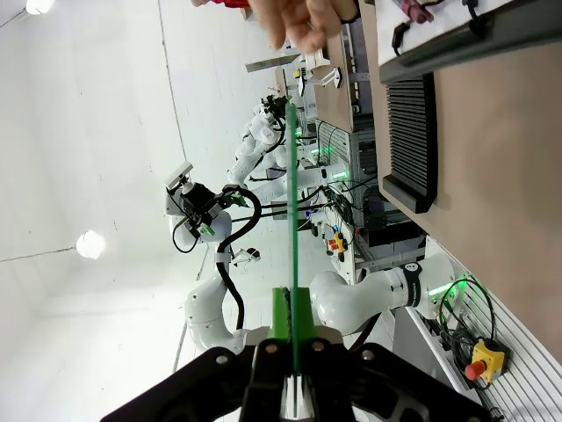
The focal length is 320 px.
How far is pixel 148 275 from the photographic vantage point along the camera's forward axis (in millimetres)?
4759

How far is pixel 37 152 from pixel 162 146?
2.439 metres

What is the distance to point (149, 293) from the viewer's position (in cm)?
432.3

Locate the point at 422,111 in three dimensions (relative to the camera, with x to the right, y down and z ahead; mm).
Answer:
(261, -197, 524)

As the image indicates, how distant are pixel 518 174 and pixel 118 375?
3.782m

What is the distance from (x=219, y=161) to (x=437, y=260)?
4.442 m

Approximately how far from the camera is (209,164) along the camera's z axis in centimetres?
488.5

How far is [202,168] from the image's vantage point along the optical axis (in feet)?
16.058

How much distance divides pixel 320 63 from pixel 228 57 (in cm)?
300.6

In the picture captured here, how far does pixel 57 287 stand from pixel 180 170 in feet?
18.312

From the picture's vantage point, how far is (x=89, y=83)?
13.306ft

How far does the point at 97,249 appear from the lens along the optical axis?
312.1cm

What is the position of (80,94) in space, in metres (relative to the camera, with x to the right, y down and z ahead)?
(-3.248, -1.984, 4.094)

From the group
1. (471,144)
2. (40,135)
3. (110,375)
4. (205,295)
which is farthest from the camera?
(40,135)

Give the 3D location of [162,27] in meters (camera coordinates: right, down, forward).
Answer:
(-1.821, -2.882, 3.955)

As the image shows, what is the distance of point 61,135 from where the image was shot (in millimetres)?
4266

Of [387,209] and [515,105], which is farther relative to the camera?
[387,209]

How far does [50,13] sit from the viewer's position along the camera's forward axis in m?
3.460

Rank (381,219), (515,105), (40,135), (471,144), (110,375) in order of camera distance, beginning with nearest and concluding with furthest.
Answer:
(515,105) → (471,144) → (381,219) → (110,375) → (40,135)

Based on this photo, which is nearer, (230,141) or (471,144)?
(471,144)

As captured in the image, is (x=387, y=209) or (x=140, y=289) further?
(x=140, y=289)

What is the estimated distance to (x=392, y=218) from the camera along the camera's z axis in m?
2.089

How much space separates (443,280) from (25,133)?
6.186 m
